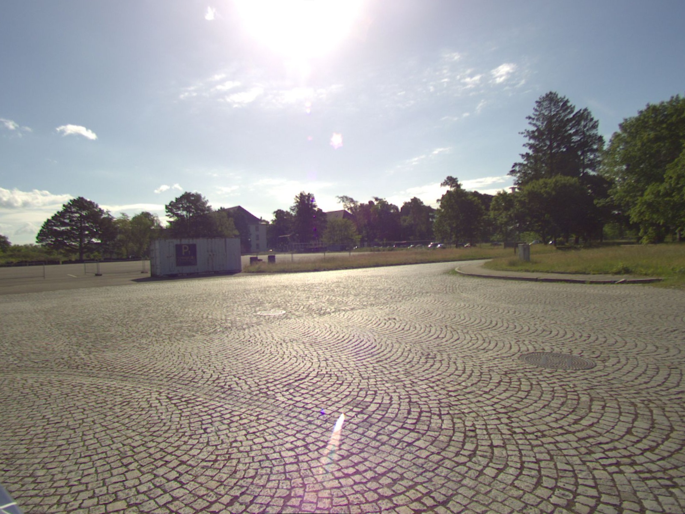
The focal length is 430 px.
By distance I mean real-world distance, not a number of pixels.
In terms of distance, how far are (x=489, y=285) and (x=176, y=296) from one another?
38.2 feet

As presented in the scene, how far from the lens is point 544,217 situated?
67590 mm

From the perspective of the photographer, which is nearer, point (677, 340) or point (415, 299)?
point (677, 340)

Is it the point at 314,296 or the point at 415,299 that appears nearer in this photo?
the point at 415,299

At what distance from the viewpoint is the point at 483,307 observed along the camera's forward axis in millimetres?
10277

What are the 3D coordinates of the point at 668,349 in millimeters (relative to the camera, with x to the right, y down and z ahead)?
(4356, 1202, 6068)

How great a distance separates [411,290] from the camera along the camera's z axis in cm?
1522

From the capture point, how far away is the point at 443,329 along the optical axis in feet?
25.8

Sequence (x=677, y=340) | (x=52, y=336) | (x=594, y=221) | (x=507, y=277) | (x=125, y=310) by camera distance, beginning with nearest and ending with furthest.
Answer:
(x=677, y=340) < (x=52, y=336) < (x=125, y=310) < (x=507, y=277) < (x=594, y=221)

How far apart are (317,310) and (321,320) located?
133 cm

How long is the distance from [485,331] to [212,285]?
17583 mm

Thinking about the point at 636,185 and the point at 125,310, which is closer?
the point at 125,310

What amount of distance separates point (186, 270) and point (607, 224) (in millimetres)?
79619

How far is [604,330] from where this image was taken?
747 centimetres

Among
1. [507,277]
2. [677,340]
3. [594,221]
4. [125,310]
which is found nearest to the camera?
[677,340]

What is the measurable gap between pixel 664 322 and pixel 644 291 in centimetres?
471

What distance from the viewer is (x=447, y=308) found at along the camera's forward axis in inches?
410

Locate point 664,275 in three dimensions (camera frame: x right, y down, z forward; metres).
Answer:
(10.56, 0.59, 14.92)

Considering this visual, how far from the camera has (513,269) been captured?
70.4 feet

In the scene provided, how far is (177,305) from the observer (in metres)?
13.1

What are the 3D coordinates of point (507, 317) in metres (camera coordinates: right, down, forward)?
(3.28, 1.18, 8.83)

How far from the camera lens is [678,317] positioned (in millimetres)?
8426

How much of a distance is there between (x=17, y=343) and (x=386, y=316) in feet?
23.8
